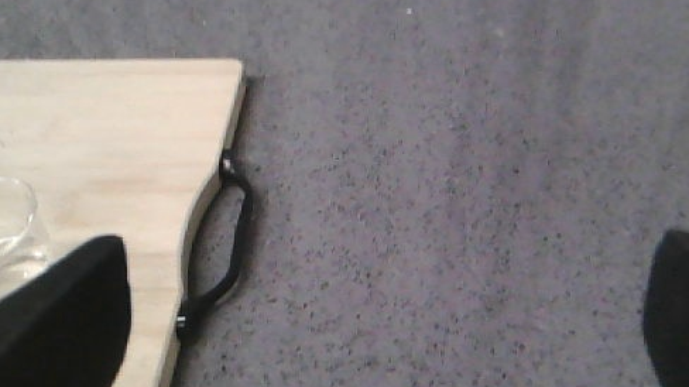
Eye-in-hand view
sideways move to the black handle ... Left 9.0 centimeters.
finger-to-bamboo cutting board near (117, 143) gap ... 31.1 centimeters.
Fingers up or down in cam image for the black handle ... Down.
